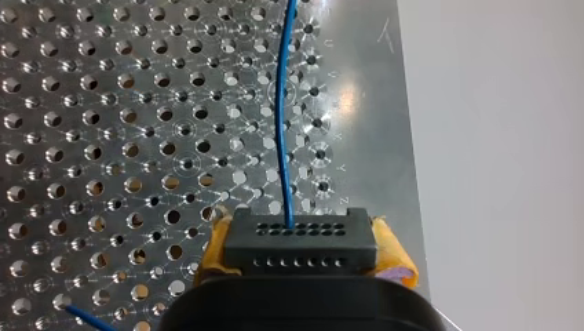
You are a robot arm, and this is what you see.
Question: So how far away from us is the spot at 471,108 in this picture? Answer in a sentence.
Answer: From the viewpoint of this photo, the spot at 471,108 is 28.2 cm away.

Question: In this picture, how far from the camera is the spot at 190,214? Answer in a sentence.
Answer: The estimated depth of the spot at 190,214 from the camera is 23.9 cm.

Question: What is the depth value of the spot at 562,248? Answer in a sentence.
Answer: Looking through the camera, the spot at 562,248 is about 28.7 cm away.

Question: What distance is the spot at 161,199 from the camera at? Answer in a sentence.
Answer: The camera's distance to the spot at 161,199 comes out to 23.7 cm.

Question: How far is the spot at 161,199 from the spot at 471,108? Answer in a sentence.
Answer: Measured point to point, the spot at 161,199 and the spot at 471,108 are 21.0 cm apart.

Question: Looking at this photo, what's the depth of the spot at 401,214? Answer in a sentence.
Answer: The spot at 401,214 is at a depth of 26.1 cm.

Question: Estimate depth: the spot at 400,66. Answer in a sentence.
Answer: The spot at 400,66 has a depth from the camera of 27.0 cm.

Question: What is the true 3D distance from the spot at 401,214 to the spot at 149,79? Answer in a sentence.
Answer: The distance from the spot at 401,214 to the spot at 149,79 is 17.3 cm.

